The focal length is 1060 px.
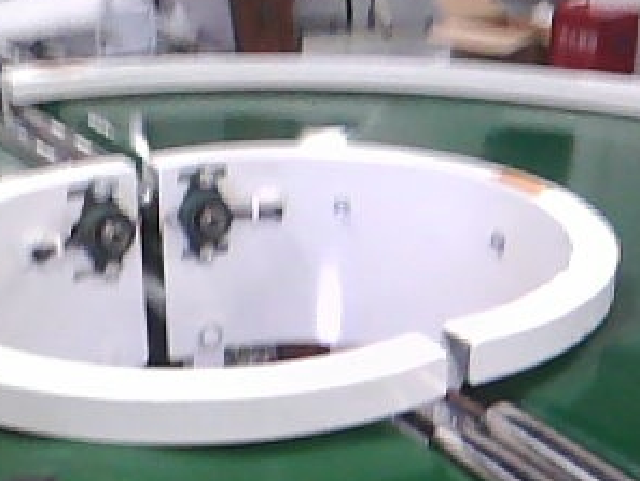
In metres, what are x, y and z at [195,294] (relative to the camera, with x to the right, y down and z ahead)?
(-0.141, 0.061, 1.208)

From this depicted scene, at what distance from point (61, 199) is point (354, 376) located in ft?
1.668

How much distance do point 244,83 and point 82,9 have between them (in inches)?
17.06

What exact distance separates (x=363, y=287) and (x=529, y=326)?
452 millimetres

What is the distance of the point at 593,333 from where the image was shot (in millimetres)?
853

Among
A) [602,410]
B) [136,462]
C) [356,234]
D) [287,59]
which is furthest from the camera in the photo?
[287,59]

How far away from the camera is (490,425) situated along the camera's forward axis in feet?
2.313

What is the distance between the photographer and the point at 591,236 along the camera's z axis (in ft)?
3.075

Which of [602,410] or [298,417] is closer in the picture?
[298,417]

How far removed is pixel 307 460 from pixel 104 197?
20.91 inches

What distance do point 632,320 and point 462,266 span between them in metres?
0.278

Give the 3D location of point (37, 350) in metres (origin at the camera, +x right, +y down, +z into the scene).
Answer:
(-0.275, 0.108, 1.047)

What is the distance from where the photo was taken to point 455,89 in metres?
1.671

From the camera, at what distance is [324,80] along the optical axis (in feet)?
5.618

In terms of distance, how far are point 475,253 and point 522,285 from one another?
95 mm

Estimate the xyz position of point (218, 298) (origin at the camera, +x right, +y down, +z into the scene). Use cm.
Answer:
(-11.6, 6.7, 122.0)

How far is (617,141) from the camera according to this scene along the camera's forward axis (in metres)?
1.411

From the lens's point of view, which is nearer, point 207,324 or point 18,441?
point 18,441

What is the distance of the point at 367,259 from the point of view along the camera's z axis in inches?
47.09

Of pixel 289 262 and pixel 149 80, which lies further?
pixel 149 80

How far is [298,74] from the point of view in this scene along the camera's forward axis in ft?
5.636

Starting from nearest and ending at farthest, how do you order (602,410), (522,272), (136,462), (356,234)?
(136,462) → (602,410) → (522,272) → (356,234)

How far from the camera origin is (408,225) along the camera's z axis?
3.843 feet
